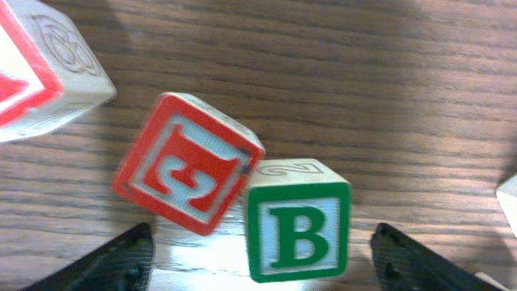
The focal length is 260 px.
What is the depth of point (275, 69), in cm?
9.4
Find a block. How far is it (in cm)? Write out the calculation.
Location: (196, 153)
Opposite edges: (139, 135), (238, 192)
Apparent size = sqrt((238 - 139)**2 + (192 - 135)**2) = 114 px
Real size ~ 2.9 cm
Depth = focal length * real size / apparent size = 260 * 2.9 / 114 = 6.6 cm
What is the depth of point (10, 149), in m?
0.089
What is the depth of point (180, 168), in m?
0.067
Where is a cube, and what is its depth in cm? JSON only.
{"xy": [56, 84], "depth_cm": 6.1}
